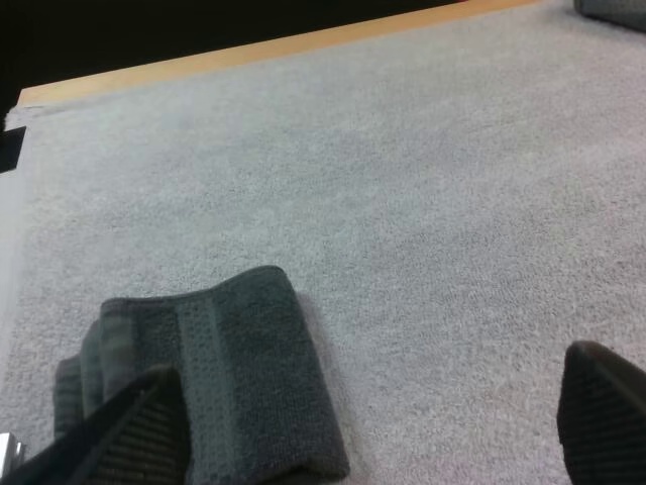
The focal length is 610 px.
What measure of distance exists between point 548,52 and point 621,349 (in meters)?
0.333

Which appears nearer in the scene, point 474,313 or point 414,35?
point 474,313

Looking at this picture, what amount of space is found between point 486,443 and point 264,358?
123mm

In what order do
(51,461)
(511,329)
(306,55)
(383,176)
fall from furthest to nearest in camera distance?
(306,55), (383,176), (511,329), (51,461)

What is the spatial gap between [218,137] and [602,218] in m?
0.313

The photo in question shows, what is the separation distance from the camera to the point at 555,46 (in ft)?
1.901

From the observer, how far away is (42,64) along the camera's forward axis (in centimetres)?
76.0

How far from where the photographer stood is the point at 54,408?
35.7 cm

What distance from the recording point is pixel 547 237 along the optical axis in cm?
41.3

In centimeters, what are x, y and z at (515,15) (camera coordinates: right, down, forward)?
(18.1, -24.1, 63.0)

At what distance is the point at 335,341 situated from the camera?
371 millimetres

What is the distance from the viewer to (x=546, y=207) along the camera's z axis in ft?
1.420

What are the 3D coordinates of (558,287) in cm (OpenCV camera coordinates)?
(13.7, 2.1, 38.3)

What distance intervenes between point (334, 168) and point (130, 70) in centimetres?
28.1

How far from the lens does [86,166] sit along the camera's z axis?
0.524 metres

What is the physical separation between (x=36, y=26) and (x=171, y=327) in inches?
25.06

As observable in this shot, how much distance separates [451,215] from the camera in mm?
437

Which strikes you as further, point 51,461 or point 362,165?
point 362,165

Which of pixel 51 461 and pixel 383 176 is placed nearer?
pixel 51 461

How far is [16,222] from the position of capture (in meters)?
0.482

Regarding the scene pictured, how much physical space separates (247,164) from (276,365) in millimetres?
223

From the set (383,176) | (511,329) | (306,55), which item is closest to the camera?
(511,329)

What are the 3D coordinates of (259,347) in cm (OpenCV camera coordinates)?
(-4.1, 5.0, 33.0)
